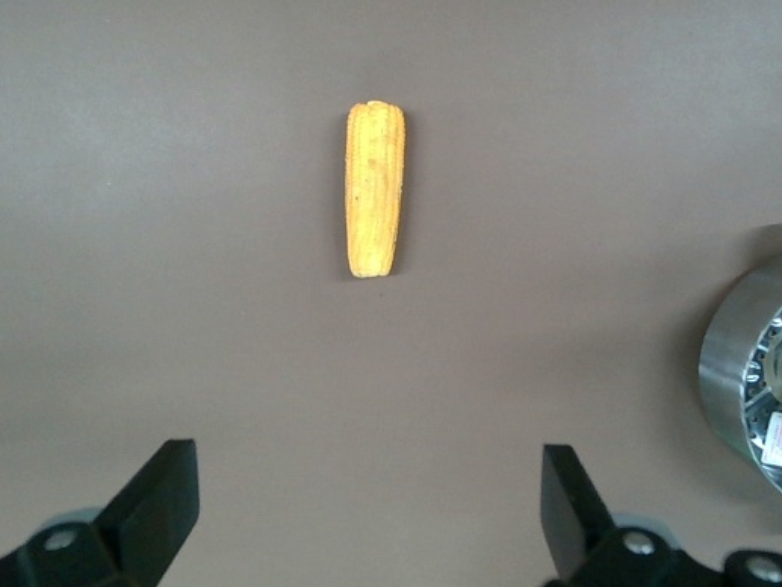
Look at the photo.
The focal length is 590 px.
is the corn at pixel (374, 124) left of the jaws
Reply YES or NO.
YES
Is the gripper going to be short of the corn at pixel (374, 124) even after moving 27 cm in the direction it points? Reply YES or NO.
YES
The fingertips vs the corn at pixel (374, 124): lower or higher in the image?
lower
